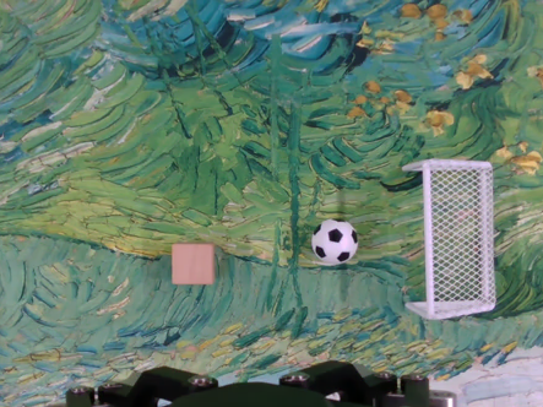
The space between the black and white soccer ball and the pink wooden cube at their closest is 0.075m.
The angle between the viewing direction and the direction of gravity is 3°.
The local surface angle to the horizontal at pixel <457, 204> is 3°.
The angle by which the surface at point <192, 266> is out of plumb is 89°.
